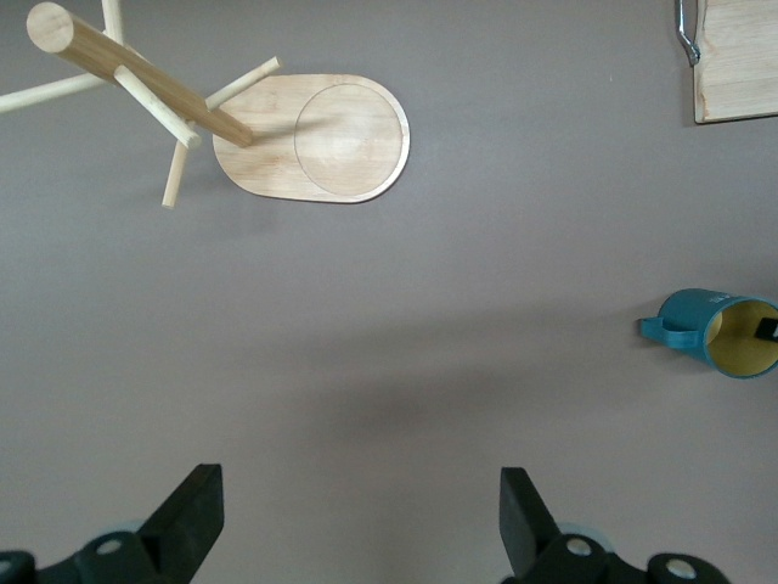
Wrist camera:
The rack at (x=310, y=134) - up or down from the gripper's centerline in the wrist image? Answer in a sentence.
The answer is up.
Is the cup at (x=698, y=329) positioned to the left or right of the gripper in this frame? Tell me briefly.
Right, that's it.
How far should I advance the hand so its fingertips are level with the rack at (x=310, y=134)? Tell me briefly.
Roughly 373 mm.
Which direction and how far sideways to align the fingertips with the rack at (x=310, y=134)? Answer in a sentence.
That's 81 mm left.
Teleop check — nudging the hand 100 mm forward, would it still be short of the cup at (x=698, y=329)? True or false?
true
